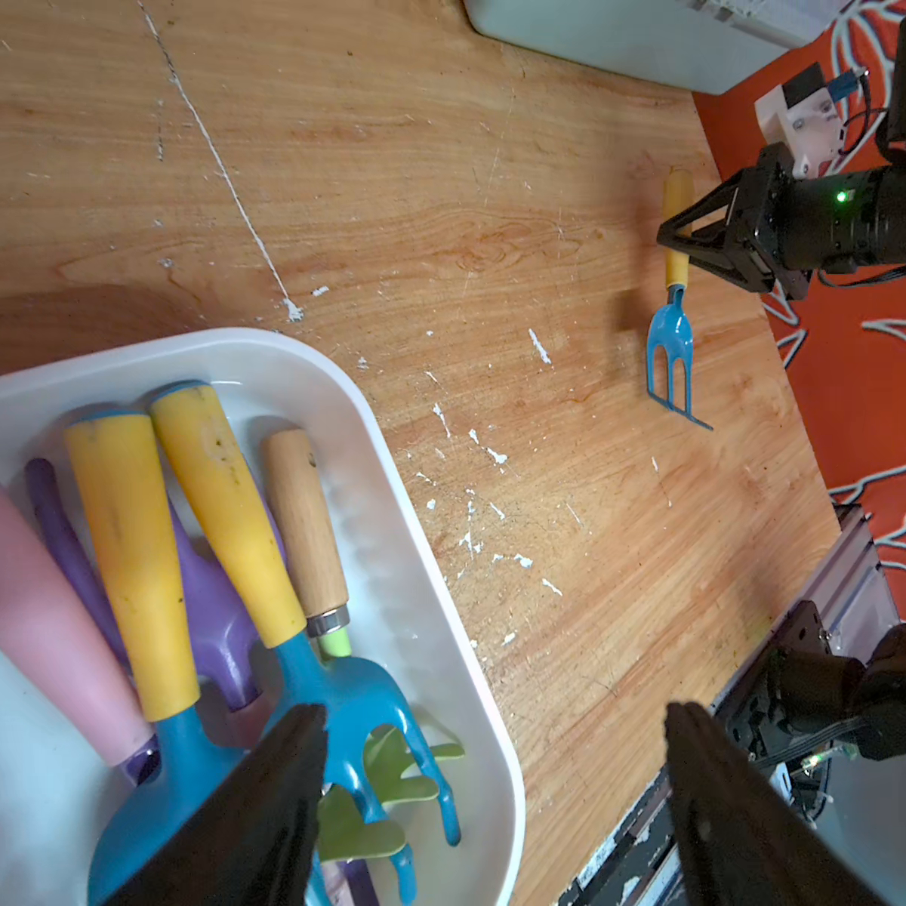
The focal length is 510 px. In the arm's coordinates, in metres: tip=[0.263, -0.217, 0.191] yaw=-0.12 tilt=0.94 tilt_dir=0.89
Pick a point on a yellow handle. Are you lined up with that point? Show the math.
Yellow handle: pixel (112, 445)
Spot straight below the gripper: (291, 659)
Offset right in the picture ~ -0.069 m
Offset up in the picture ~ 0.069 m
Picture right, in the arm's axes = (cos(yaw), sin(yaw)) = (cos(-0.12), sin(-0.12)) = (0.993, -0.120)
Picture up, in the arm's axes = (-sin(yaw), cos(yaw)) = (0.120, 0.993)
Move = offset right * picture right + offset up * picture up = -0.069 * (0.993, -0.120) + 0.069 * (0.120, 0.993) = (-0.060, 0.077) m
New position = tip + move = (0.263, -0.217) + (-0.060, 0.077) = (0.203, -0.140) m
Length of the move = sqrt((-0.060)**2 + 0.077**2) = 0.098 m
Lined up (within 0.02 m)? 0.098 >= 0.02, so no
